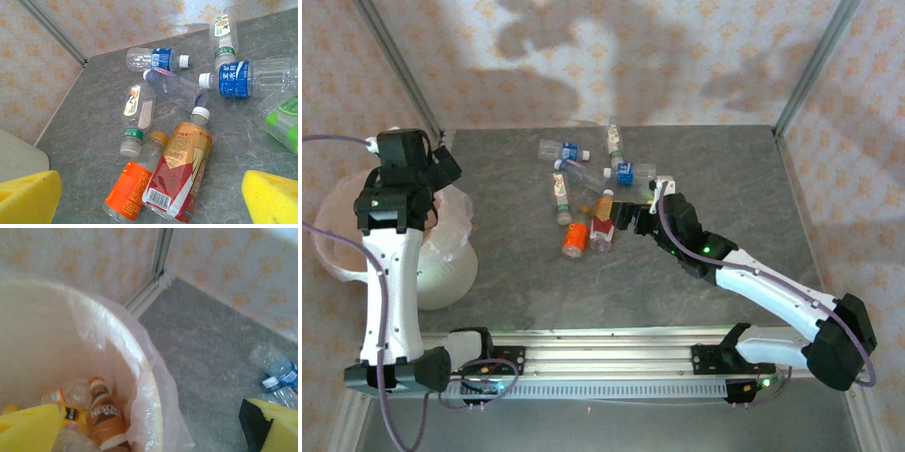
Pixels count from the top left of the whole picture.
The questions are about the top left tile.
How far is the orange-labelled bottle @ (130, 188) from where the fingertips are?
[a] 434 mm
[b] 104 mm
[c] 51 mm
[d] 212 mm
d

